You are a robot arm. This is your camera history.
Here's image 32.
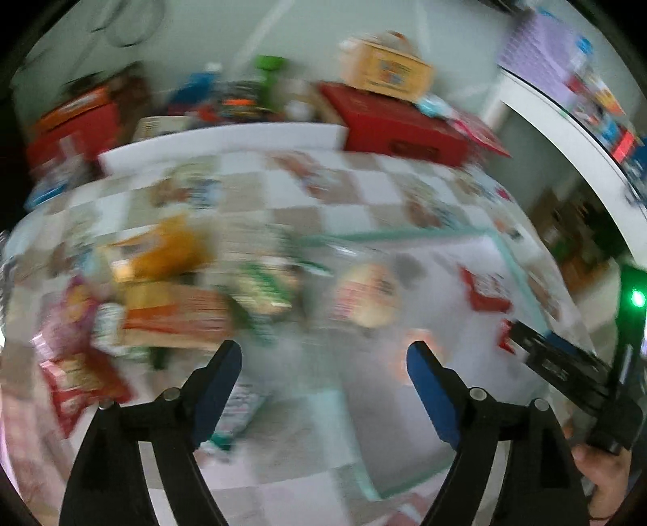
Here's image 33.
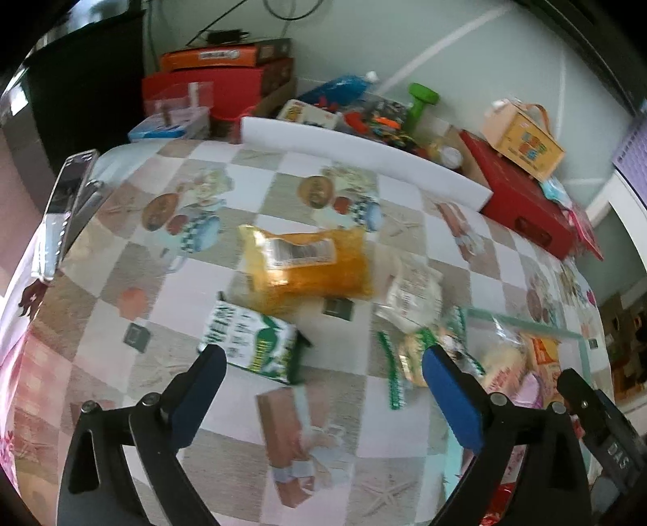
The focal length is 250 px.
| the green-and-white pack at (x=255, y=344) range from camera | 0.157 meters |
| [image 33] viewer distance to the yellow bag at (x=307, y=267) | 0.172 meters |
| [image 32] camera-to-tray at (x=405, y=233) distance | 0.264 meters |
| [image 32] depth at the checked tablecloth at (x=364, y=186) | 0.327 meters |
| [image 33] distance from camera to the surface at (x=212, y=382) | 0.089 meters |
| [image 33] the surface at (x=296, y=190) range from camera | 0.264 meters |
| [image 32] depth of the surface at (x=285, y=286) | 0.185 meters |
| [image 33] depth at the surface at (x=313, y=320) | 0.202 meters |
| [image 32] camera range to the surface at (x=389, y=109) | 0.455 meters |
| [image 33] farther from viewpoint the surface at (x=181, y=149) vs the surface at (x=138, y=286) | The surface at (x=181, y=149) |
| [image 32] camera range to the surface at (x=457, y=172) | 0.421 meters |
